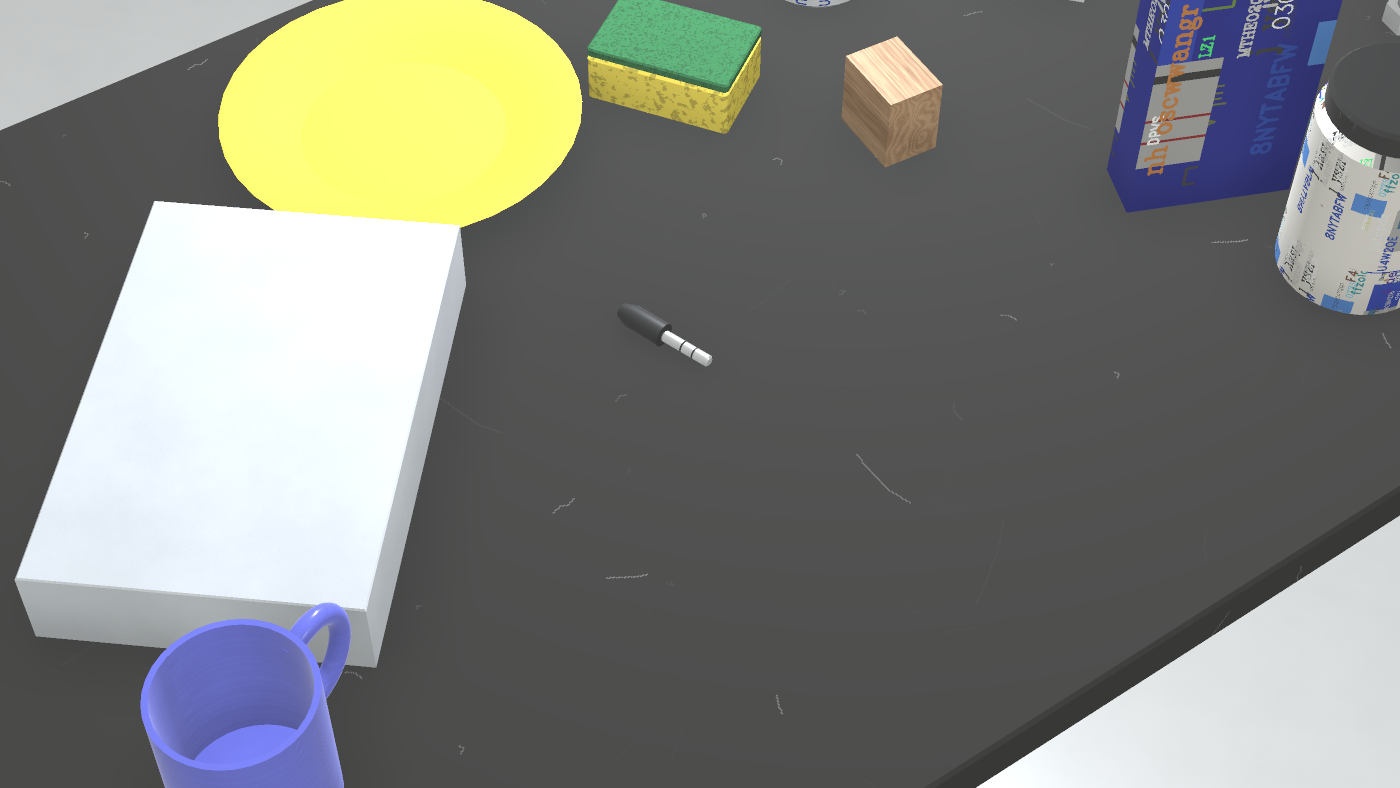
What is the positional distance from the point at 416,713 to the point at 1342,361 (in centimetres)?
51.3

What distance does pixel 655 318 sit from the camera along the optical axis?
3.898 feet

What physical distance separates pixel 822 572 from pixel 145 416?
335 millimetres

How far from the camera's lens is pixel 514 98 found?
1306 millimetres

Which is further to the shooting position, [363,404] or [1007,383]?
[1007,383]

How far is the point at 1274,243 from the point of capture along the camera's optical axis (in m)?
1.244

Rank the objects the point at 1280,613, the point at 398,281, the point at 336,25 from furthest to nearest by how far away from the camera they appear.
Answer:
the point at 1280,613, the point at 336,25, the point at 398,281

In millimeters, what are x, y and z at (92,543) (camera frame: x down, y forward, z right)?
(69, 1050, -279)

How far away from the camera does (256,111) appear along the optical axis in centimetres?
128.7

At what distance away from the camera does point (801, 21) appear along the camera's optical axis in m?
1.362

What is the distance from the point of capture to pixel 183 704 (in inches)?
39.18

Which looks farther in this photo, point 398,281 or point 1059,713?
point 398,281

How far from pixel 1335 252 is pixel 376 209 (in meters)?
0.510

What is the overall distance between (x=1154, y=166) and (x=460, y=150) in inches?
15.10

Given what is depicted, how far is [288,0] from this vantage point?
256.5 cm

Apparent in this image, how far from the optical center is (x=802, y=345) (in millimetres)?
1194

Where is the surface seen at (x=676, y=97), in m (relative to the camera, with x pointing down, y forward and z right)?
(-0.167, 1.288, -0.013)
